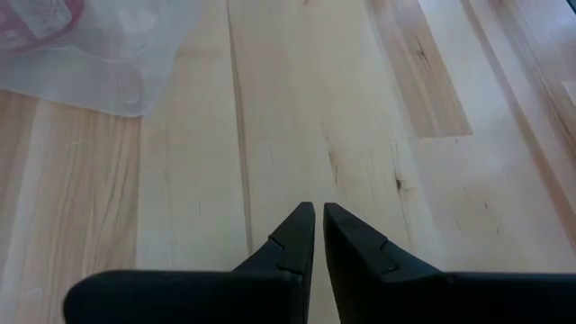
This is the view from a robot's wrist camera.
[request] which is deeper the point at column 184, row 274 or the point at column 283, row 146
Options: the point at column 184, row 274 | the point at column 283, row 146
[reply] the point at column 283, row 146
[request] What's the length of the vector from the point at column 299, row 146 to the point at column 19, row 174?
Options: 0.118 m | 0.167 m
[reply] 0.118 m
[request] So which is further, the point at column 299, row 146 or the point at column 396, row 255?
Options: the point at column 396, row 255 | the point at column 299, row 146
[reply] the point at column 299, row 146
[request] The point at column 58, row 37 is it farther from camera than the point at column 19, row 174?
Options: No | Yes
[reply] Yes
